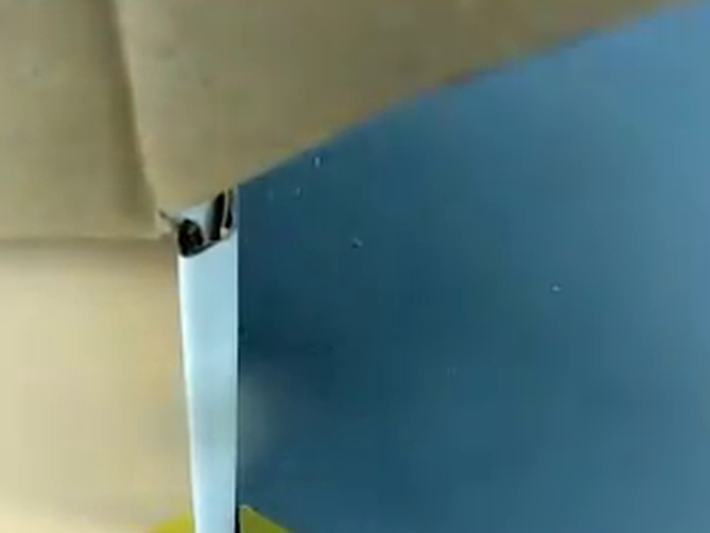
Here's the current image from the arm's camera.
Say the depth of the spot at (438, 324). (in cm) 19.2 cm
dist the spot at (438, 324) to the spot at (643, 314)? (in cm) 9.0 cm
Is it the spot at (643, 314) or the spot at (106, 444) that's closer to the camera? The spot at (106, 444)
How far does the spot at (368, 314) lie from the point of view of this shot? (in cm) 19.2 cm
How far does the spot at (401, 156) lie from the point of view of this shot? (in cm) 20.2 cm
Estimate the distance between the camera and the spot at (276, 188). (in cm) 19.9 cm
